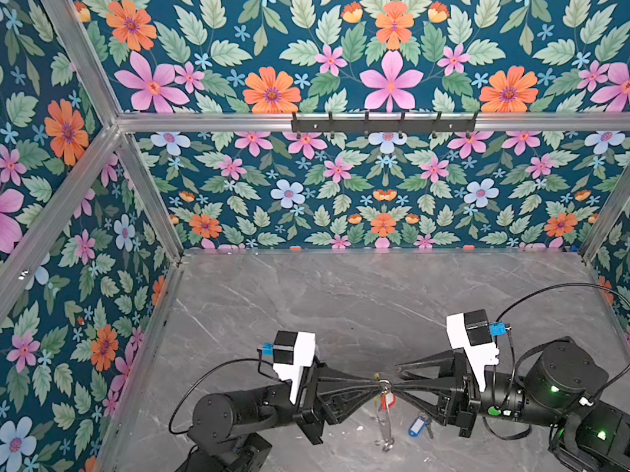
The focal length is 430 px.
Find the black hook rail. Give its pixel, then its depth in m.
(403, 126), 0.941 m
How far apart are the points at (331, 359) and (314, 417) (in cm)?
49.6
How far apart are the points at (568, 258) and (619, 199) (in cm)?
20.3
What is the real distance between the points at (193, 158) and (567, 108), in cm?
86.2
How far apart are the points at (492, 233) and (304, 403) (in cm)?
88.5
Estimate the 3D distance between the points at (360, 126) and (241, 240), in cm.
50.8
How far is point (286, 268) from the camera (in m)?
1.192
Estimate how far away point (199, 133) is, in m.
0.983
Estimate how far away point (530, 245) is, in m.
1.267
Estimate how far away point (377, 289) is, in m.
1.152
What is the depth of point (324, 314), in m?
1.100
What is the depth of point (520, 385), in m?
0.511
